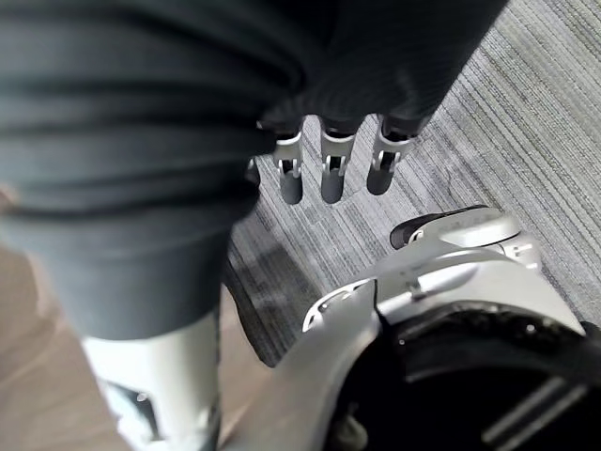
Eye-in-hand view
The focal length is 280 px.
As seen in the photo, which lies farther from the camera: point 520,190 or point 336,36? point 520,190
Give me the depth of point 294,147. ~146 mm
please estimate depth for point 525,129 ~523 mm
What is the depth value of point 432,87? ~81 mm
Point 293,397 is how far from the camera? ~104 mm
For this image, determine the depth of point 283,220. ~640 mm
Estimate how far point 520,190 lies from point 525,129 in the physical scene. ~114 mm
